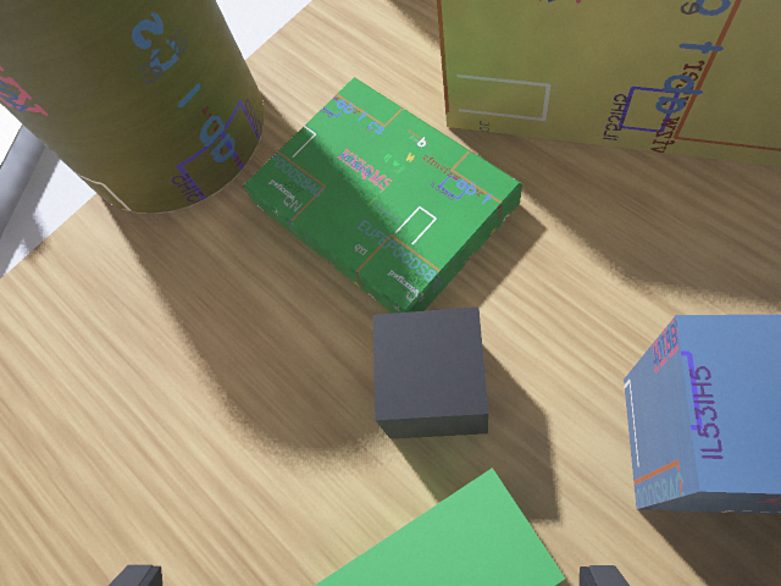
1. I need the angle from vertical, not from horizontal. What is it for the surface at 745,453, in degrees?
90
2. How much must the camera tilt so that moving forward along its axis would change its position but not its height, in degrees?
66
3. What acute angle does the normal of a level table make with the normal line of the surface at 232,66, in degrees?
90
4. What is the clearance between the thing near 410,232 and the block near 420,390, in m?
0.006
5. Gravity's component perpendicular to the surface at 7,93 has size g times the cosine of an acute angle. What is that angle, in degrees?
90
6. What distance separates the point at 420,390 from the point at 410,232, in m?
0.057
